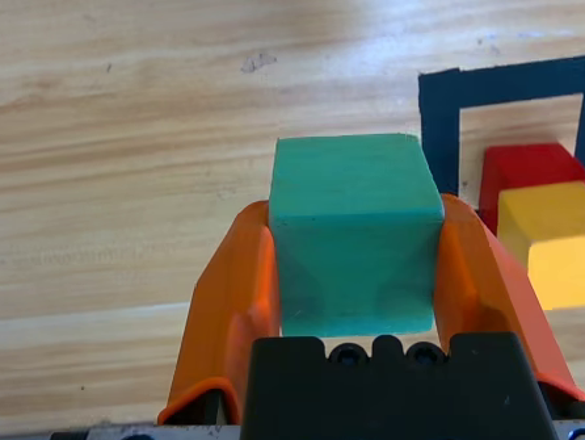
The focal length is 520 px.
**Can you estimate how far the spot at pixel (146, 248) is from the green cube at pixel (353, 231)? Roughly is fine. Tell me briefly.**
Looks like 21 cm.

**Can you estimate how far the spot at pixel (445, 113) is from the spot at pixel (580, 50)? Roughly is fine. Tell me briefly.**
Looks like 7 cm.

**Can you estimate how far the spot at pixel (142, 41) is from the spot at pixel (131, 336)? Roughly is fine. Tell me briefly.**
Looks like 20 cm.

